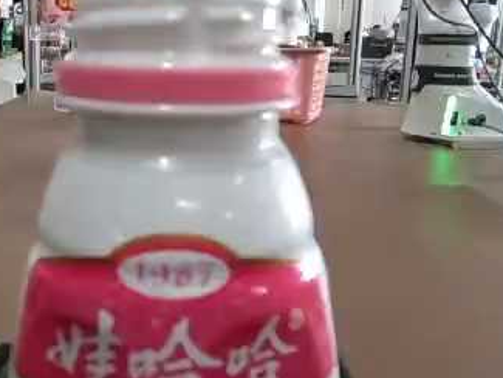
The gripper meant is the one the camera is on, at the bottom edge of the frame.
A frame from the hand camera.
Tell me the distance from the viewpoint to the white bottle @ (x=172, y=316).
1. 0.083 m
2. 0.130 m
1.
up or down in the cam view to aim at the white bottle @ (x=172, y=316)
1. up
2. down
1.
